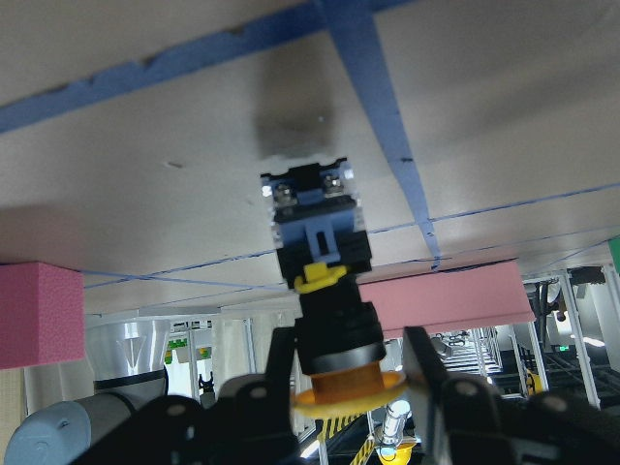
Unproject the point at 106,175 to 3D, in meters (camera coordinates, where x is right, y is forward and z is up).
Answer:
(-0.073, 0.156, 0.019)

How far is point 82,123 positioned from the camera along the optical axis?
0.389ft

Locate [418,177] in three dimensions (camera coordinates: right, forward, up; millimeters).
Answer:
(48, 213, 25)

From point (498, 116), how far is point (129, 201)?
0.474 feet

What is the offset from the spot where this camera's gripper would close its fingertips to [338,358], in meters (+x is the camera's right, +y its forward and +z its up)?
(-0.005, -0.024, 0.001)

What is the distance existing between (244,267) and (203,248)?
118 millimetres

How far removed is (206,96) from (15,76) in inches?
1.60

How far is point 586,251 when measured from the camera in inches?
31.84

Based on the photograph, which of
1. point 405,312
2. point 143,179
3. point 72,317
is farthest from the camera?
point 405,312

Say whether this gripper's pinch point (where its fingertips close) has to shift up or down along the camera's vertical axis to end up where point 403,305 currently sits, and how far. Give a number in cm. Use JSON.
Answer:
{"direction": "down", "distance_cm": 9.0}

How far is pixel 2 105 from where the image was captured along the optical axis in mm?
106

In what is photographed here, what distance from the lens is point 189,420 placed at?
0.10 m

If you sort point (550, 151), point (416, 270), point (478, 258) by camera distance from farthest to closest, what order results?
point (416, 270)
point (478, 258)
point (550, 151)

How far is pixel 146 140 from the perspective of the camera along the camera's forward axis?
0.13m

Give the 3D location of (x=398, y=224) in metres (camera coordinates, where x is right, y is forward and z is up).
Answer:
(0.057, 0.318, 0.005)

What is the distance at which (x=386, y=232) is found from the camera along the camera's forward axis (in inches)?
13.42

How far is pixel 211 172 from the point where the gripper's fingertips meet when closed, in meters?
0.08

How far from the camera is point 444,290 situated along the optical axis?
766 millimetres

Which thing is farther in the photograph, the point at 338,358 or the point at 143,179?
the point at 143,179

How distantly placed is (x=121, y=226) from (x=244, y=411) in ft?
0.51

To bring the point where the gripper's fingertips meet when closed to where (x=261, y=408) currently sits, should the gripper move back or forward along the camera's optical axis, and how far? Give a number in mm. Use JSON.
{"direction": "back", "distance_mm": 61}

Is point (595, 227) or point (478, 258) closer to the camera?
point (595, 227)

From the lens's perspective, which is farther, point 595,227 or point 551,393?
point 595,227

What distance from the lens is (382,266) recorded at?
1.912ft

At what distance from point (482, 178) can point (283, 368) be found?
0.16 m

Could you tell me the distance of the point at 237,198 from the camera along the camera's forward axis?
20.2 cm

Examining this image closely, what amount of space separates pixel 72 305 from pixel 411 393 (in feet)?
0.81
